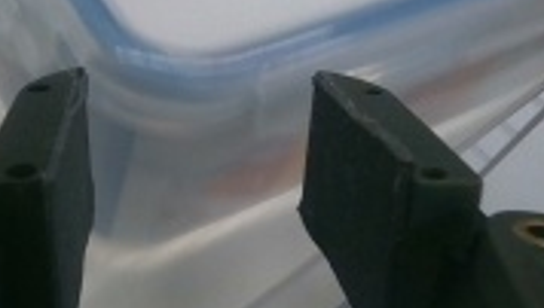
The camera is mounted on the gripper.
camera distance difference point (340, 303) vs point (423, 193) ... 30.1 centimetres.
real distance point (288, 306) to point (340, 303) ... 3.2 centimetres.
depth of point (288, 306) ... 37.0 centimetres.
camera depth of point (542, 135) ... 54.7 centimetres.
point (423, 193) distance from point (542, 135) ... 50.0 centimetres.
